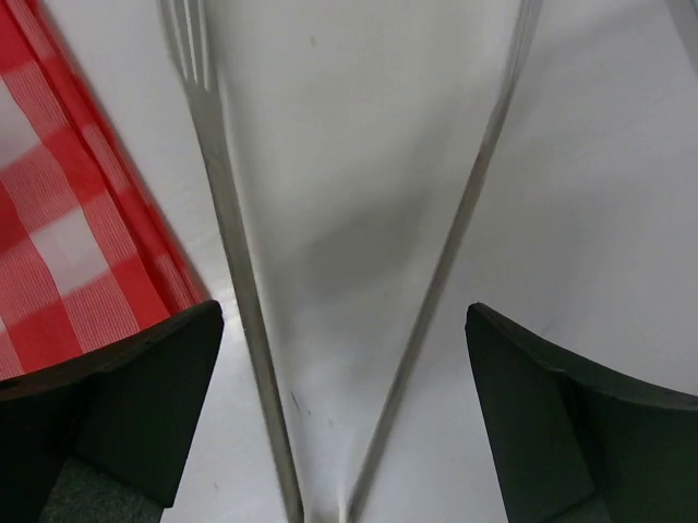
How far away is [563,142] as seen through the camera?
0.641 feet

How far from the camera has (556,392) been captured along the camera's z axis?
8.2cm

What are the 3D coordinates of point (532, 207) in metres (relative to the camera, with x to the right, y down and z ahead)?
(0.080, -0.023, 0.197)

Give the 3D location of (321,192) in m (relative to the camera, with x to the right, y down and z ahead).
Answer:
(-0.017, -0.030, 0.195)

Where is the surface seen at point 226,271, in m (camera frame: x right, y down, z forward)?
(-0.061, 0.006, 0.197)

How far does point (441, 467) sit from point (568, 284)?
10.5 cm

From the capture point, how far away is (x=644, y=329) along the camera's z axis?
20.0 cm

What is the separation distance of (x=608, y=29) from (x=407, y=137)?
104 millimetres

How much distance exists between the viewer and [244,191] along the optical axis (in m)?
0.195

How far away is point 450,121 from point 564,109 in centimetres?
5.3

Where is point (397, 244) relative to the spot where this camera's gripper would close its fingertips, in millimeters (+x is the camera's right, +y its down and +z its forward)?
(24, -25, 48)

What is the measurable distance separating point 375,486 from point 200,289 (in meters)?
0.125

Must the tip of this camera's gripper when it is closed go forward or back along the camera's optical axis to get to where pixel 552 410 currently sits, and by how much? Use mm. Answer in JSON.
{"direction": "back", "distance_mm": 65}

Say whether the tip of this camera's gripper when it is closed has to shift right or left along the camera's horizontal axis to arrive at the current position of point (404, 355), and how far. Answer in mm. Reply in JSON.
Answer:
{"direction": "right", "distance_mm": 27}

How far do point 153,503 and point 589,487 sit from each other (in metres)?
0.097

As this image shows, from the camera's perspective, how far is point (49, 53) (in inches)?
7.23

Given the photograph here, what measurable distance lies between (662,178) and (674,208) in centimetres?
1.5

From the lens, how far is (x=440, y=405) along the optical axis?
20.1cm

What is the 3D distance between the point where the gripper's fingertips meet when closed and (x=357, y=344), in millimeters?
55

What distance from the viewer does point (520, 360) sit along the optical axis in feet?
0.329

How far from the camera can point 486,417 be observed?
12.7 cm

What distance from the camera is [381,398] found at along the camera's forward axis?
201 mm
